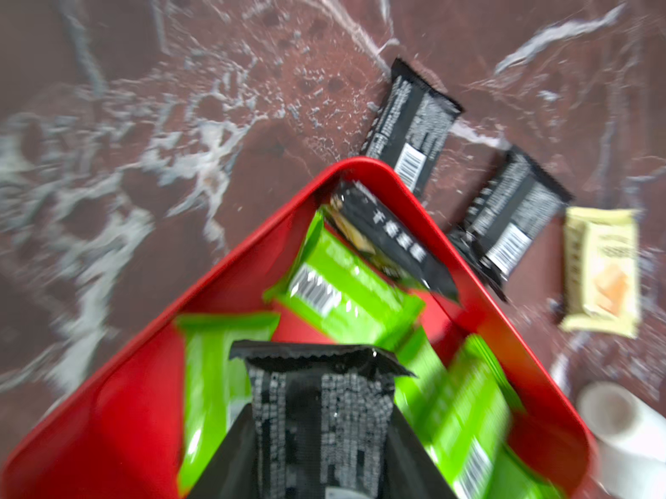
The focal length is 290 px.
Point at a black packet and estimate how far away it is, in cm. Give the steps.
Location: (416, 117)
Opposite edges: (378, 112), (443, 145)
Size in pixels = √((443 - 378)² + (145 - 112)²) = 73 px
Real size ≈ 4.4 cm
Depth = focal length · real size / size in pixels = 290 · 4.4 / 73 = 17.5 cm
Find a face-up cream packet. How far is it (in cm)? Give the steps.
Location: (600, 231)
Opposite edges: (599, 331), (605, 210)
Size in pixels = √((605 - 599)² + (331 - 210)²) = 121 px
Real size ≈ 7.9 cm
Depth = focal length · real size / size in pixels = 290 · 7.9 / 121 = 18.9 cm
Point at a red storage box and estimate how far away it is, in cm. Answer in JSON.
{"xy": [100, 456], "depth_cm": 14.0}
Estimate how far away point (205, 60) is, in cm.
16.6
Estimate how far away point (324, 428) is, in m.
0.077
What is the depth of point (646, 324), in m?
0.217
